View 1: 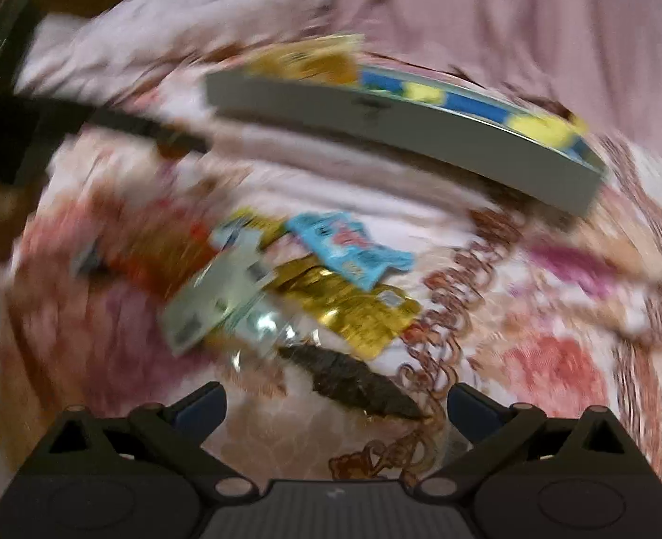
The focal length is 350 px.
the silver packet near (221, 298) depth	7.8 inches
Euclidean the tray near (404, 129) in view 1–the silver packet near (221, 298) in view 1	6.4 inches
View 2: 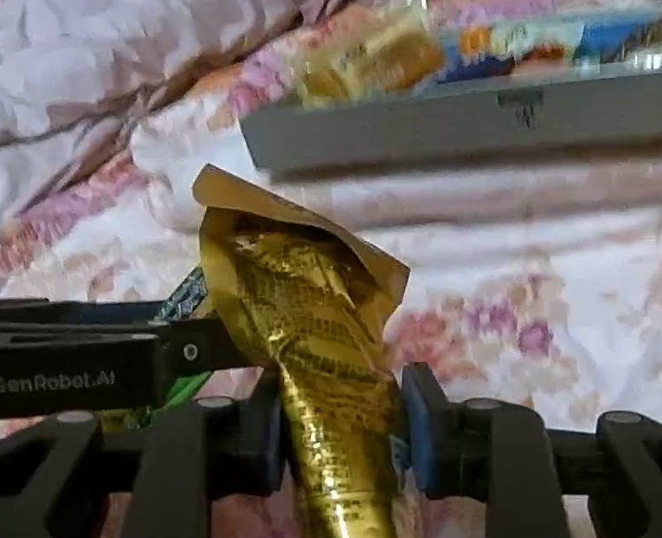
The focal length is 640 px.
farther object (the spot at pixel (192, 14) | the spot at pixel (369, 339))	the spot at pixel (192, 14)
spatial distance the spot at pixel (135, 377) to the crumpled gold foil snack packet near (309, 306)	2.4 inches
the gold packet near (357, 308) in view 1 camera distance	8.7 inches
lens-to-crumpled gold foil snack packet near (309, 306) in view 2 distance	5.4 inches
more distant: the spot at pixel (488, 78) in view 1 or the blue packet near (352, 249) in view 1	the spot at pixel (488, 78) in view 1
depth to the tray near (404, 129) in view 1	8.8 inches
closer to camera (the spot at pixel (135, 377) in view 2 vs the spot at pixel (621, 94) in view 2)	the spot at pixel (135, 377) in view 2
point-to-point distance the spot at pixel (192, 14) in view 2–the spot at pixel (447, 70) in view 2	21.9 inches
